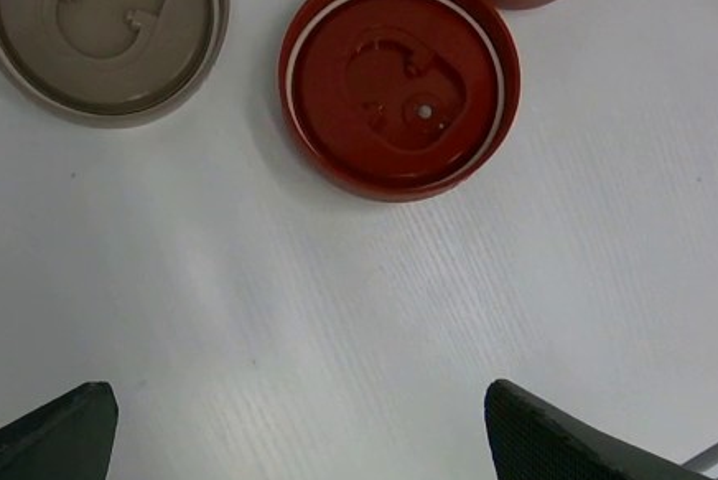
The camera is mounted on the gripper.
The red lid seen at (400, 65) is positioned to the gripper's right.
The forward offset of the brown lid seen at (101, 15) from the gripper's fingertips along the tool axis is 21.9 cm.
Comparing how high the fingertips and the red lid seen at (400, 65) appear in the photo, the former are lower.
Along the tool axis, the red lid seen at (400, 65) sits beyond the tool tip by 22.2 cm.
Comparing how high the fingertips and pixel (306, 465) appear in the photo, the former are higher.
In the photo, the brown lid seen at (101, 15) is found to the left of the gripper.
